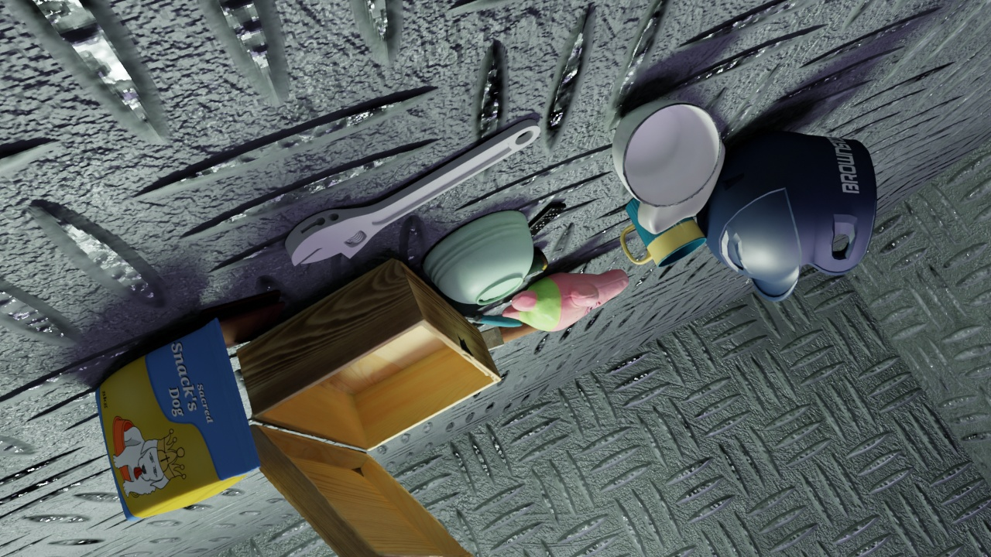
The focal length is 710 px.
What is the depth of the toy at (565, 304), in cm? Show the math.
Edge pixels: (502, 315), (628, 278)
Physical span ≈ 23.3 cm
Apparent span = √((628 − 502)² + (315 − 278)²) = 131 px
Distance = focal length × physical span / apparent span = 710 × 23.3 / 131 = 126.3 cm
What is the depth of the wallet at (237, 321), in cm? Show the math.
Edge pixels: (203, 315), (280, 292)
Physical span ≈ 8.9 cm
Apparent span = √((280 − 203)² + (315 − 292)²) = 80 px
Distance = focal length × physical span / apparent span = 710 × 8.9 / 80 = 79.0 cm
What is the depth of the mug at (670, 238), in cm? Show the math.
Edge pixels: (620, 238), (706, 238)
Physical span ≈ 13.1 cm
Apparent span = 706 − 620 = 86 px
Distance = focal length × physical span / apparent span = 710 × 13.1 / 86 = 108.2 cm
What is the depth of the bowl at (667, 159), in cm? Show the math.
Edge pixels: (612, 149), (720, 149)
Physical span ≈ 11.8 cm
Apparent span = 720 − 612 = 108 px
Distance = focal length × physical span / apparent span = 710 × 11.8 / 108 = 77.6 cm
